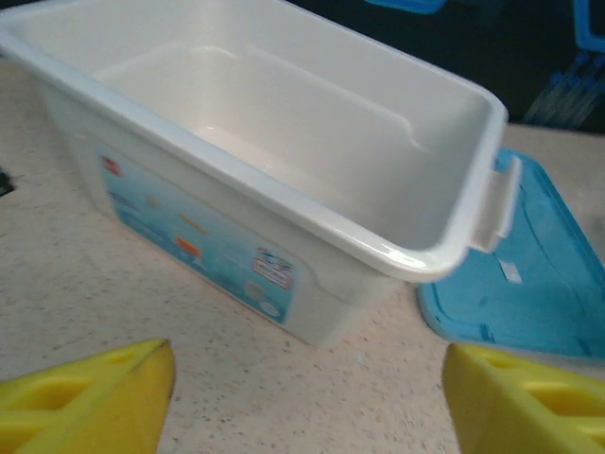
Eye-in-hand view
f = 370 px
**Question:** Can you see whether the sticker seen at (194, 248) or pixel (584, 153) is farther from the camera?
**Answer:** Pixel (584, 153)

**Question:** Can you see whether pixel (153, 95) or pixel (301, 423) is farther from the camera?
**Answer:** Pixel (153, 95)

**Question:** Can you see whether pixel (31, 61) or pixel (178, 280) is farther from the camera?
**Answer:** Pixel (178, 280)

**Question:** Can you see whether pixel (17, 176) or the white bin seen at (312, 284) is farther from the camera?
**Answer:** Pixel (17, 176)

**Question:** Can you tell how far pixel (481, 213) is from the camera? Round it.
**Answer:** 9 inches

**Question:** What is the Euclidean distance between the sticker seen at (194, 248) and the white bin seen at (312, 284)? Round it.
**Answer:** 4 inches

